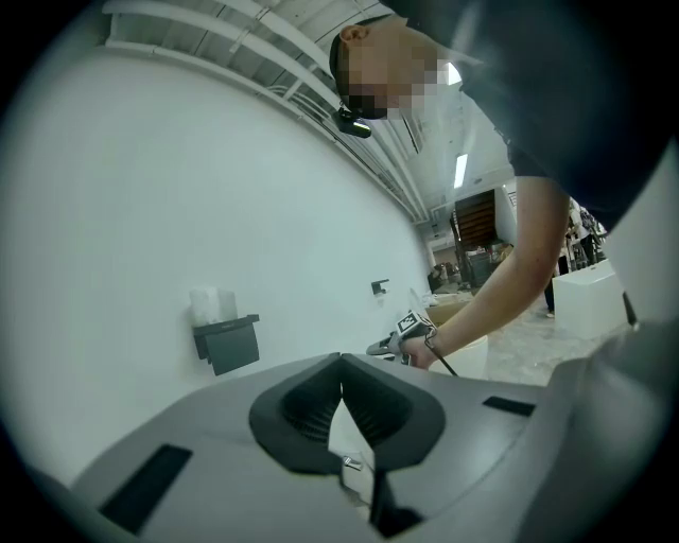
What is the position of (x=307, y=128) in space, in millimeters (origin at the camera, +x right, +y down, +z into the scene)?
(-299, -1405, 1217)

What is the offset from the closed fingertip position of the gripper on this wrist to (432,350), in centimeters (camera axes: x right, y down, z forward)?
(19.7, 11.4, 18.8)

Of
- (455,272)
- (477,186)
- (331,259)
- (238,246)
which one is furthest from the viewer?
(455,272)

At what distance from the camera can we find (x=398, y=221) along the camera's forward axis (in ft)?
9.781

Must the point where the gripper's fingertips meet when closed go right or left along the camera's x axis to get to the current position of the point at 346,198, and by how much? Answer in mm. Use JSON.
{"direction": "right", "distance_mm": 69}

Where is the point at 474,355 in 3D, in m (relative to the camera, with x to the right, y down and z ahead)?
(1.153, 0.695, 1.014)

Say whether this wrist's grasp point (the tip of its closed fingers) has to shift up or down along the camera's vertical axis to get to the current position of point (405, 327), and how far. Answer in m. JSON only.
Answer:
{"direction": "down", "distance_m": 0.082}

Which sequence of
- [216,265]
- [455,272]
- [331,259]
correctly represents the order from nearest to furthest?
1. [216,265]
2. [331,259]
3. [455,272]

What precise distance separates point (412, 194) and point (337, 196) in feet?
8.552

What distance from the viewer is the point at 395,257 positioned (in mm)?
2123

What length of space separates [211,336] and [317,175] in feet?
4.052

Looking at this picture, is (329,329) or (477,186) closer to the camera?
(329,329)

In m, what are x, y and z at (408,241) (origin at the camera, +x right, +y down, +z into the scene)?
(1.506, -0.690, 3.195)

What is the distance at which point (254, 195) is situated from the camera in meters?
0.650

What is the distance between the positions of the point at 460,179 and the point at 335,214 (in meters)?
3.269

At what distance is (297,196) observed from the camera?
885 mm

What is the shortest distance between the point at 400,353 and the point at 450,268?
5.272 metres

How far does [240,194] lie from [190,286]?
43.9 cm

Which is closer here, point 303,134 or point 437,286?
point 303,134

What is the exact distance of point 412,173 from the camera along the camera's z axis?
2772mm

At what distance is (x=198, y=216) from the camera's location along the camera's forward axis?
442 mm

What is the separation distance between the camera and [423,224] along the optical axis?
192.77 inches

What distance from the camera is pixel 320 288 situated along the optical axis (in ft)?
2.776

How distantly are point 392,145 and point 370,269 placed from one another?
64.38 inches

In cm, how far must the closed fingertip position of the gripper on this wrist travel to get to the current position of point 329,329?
74.5

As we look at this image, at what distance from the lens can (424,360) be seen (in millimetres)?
308

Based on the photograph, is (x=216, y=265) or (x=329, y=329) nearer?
(x=216, y=265)
